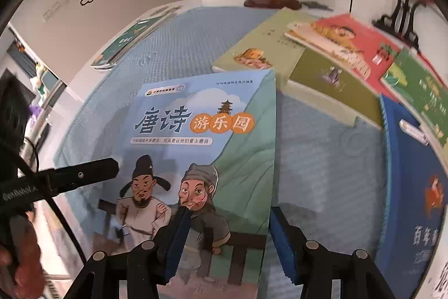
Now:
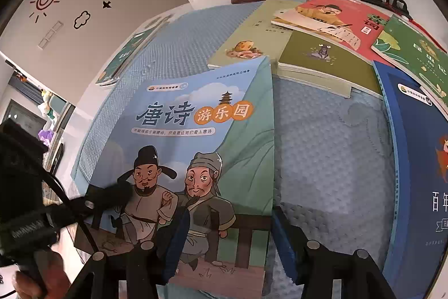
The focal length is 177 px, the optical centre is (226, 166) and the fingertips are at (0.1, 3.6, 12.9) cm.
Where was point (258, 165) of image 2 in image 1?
[256, 184]
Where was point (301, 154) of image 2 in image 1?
[299, 177]
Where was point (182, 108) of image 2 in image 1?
[178, 113]
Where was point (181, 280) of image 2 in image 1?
[172, 294]
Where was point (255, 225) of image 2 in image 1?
[250, 243]
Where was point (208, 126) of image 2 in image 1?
[205, 135]
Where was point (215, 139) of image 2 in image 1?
[212, 151]
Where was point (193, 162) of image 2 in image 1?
[188, 174]
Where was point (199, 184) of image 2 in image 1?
[193, 197]
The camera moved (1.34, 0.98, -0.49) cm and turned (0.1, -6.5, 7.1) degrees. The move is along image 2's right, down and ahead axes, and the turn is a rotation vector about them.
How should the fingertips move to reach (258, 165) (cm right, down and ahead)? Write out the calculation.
Match in image 1: (256, 184)
Lens distortion: small
With the camera's turn undone = (256, 184) rotated by (-0.1, 6.5, -7.1) degrees = (279, 180)
Parallax in x = 279 - 258 = 21 px
Pixels from centre = 279 - 226 = 53 px
Depth = (focal length · move right - pixels from centre · move ahead) / parallax = (177 · 1.34 - 53 · (-0.49)) / 21 = (237.18 - (-25.97)) / 21 = 263.15 / 21 = 12.5 cm
Right of the camera = (x - centre x) · depth / focal length = (258 - 226) · 12.5 / 177 = 2.3 cm
Down from the camera = (y - centre y) · depth / focal length = (165 - 166) · 12.5 / 177 = -0.1 cm
Offset = (right, down, depth) - fingertips = (2.3, -0.1, 12.5) - (0.1, 3.6, 12.9) = (2.2, -3.7, -0.4) cm
Between the fingers? no
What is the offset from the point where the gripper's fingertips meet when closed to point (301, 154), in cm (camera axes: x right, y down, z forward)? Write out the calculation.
Match in image 1: (299, 177)
Lens distortion: small
With the camera's turn undone = (299, 177) rotated by (-0.1, 6.5, -7.1) degrees = (325, 167)
Parallax in x = 325 - 301 = 24 px
Pixels from centre = 325 - 226 = 99 px
Depth = (focal length · move right - pixels from centre · move ahead) / parallax = (177 · 1.34 - 99 · (-0.49)) / 24 = (237.18 - (-48.51)) / 24 = 285.69 / 24 = 11.9 cm
Right of the camera ≈ 5.3 cm
Down from the camera ≈ -0.9 cm
Offset = (right, down, depth) - fingertips = (5.3, -0.9, 11.9) - (0.1, 3.6, 12.9) = (5.2, -4.5, -1.0) cm
Between the fingers? no
